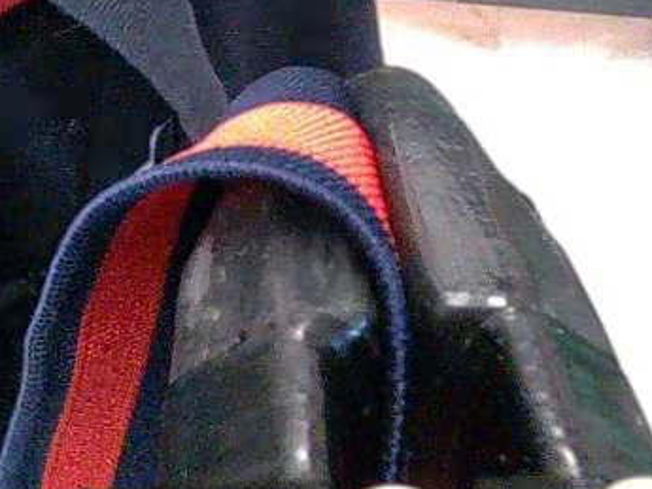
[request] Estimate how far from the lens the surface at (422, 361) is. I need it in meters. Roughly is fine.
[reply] 0.06 meters
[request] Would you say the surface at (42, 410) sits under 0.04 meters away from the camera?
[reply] No
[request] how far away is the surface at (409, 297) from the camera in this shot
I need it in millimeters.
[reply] 62 millimeters
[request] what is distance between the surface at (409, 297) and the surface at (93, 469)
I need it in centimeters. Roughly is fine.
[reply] 5 centimeters
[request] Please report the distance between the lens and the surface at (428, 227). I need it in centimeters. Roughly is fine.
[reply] 6 centimeters
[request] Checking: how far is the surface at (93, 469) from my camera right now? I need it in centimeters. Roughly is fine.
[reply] 9 centimeters
